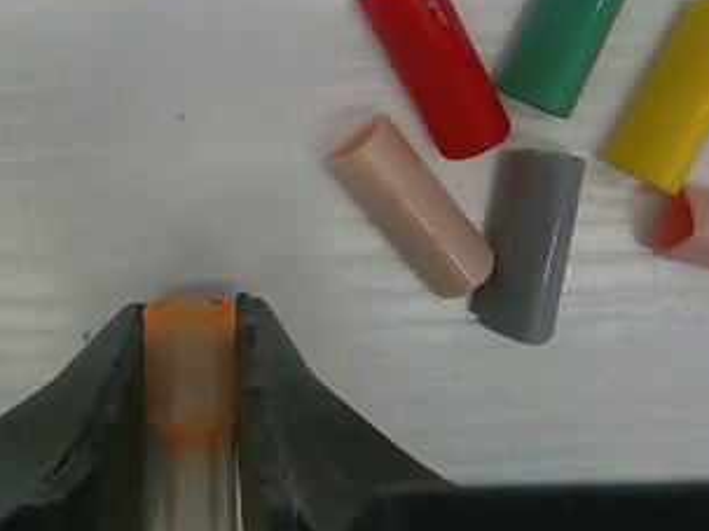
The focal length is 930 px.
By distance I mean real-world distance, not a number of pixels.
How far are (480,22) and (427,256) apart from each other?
3.9 centimetres

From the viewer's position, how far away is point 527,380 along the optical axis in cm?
17.0

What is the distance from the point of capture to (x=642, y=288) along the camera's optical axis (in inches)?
6.60

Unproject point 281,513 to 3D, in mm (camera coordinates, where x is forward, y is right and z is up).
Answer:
(71, -6, -19)

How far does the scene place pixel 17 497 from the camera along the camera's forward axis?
7.3cm

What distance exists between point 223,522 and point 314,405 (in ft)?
0.129

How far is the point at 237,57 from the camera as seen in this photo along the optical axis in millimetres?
146

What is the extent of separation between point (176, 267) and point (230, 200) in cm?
1.5

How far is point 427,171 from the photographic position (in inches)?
5.95

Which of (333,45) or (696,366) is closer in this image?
(333,45)

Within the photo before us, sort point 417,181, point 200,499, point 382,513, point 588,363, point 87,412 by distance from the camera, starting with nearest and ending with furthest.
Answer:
point 382,513, point 87,412, point 200,499, point 417,181, point 588,363

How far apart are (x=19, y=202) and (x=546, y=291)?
0.088 metres

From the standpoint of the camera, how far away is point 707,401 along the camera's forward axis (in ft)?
0.577

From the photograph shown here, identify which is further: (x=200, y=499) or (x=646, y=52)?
(x=646, y=52)

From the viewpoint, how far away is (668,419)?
176 mm

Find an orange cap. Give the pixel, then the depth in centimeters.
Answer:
(193, 443), 12.6 centimeters

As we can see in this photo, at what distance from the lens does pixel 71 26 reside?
0.460 ft

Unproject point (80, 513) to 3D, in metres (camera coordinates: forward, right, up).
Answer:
(0.072, -0.022, -0.020)
